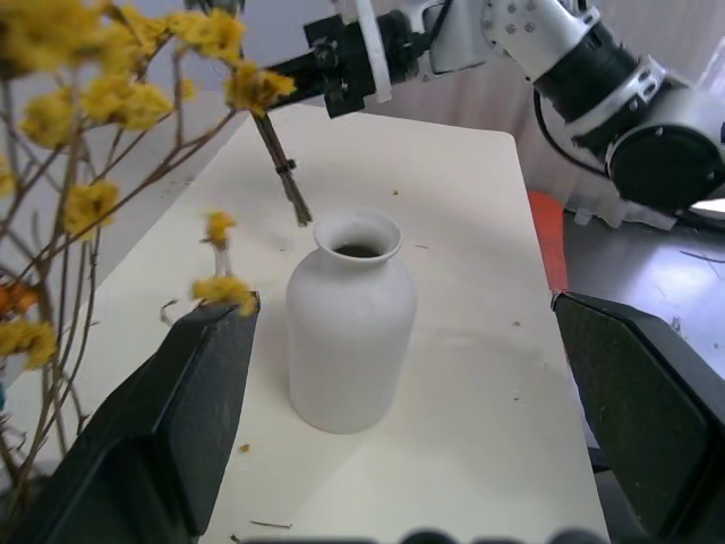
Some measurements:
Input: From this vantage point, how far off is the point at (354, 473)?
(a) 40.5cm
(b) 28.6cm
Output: b
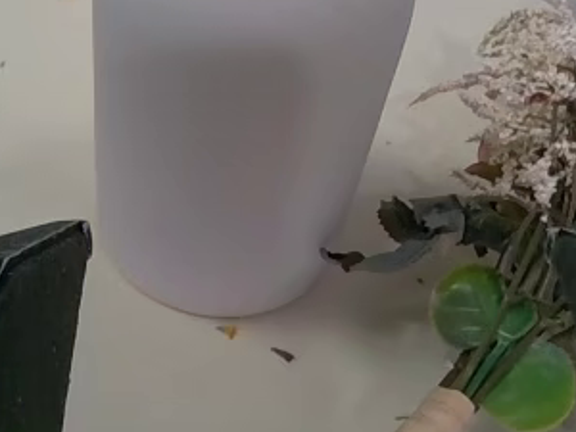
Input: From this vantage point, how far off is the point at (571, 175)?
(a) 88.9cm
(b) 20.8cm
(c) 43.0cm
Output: b
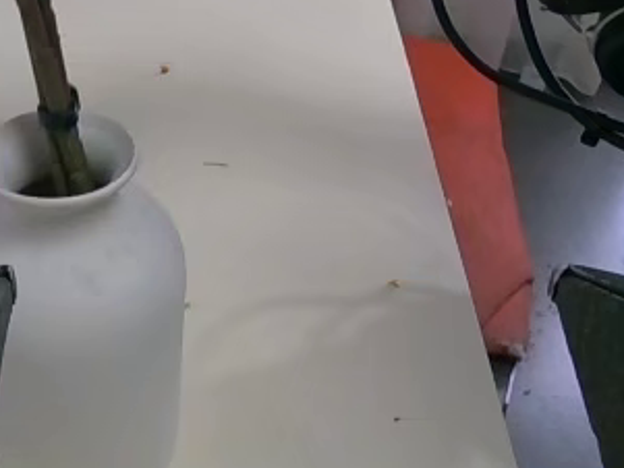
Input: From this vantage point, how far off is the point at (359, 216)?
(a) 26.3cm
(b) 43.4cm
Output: b
